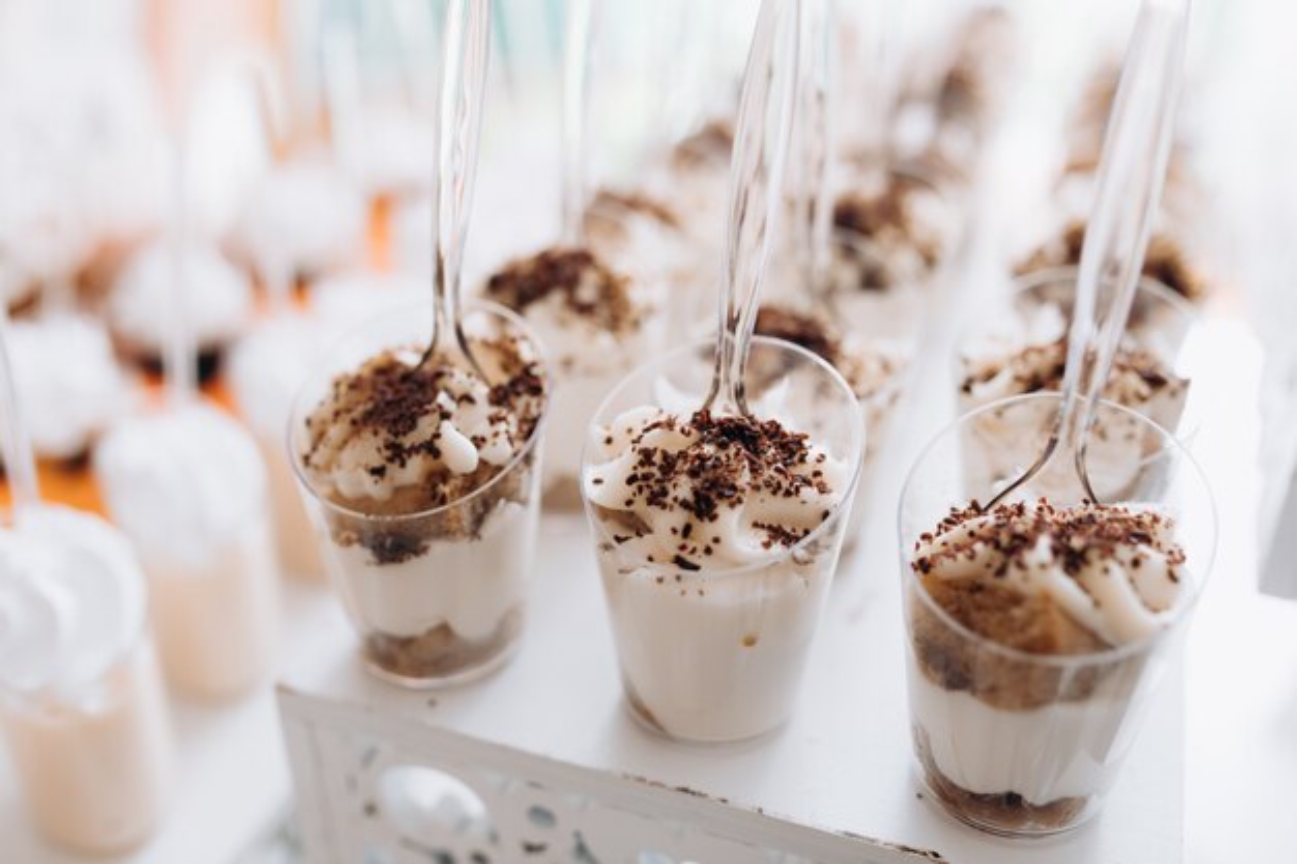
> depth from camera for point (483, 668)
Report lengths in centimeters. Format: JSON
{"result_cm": 45.2}
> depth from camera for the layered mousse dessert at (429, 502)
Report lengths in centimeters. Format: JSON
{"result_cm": 41.8}
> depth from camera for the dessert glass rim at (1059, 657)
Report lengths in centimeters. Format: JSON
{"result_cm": 37.0}
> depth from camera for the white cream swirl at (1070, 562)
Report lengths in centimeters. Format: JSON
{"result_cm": 37.6}
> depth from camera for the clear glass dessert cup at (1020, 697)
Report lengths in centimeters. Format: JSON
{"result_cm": 37.7}
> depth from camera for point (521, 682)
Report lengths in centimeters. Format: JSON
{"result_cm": 45.1}
